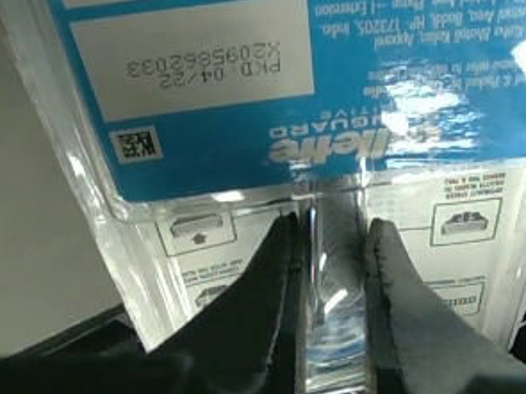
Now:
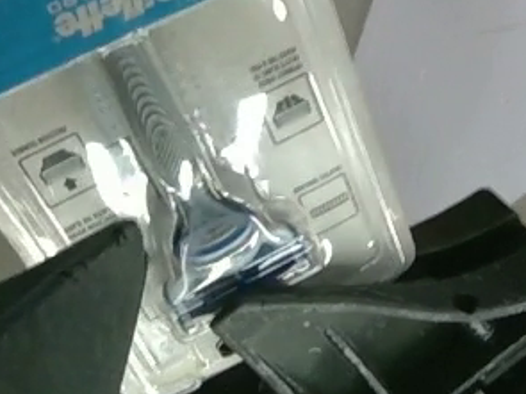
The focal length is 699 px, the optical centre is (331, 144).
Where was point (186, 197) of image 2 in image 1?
moved
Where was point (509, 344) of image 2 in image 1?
out of view
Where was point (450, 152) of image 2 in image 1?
hidden
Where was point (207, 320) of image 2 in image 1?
moved
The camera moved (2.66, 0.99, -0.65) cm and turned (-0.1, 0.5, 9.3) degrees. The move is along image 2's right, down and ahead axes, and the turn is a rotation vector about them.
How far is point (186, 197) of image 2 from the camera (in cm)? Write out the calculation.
Match in image 1: it moved, so can't triangulate
Estimated depth ≈ 17.9 cm
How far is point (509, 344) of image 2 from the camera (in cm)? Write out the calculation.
Match in image 1: out of view, so can't triangulate
Estimated depth ≈ 22.4 cm
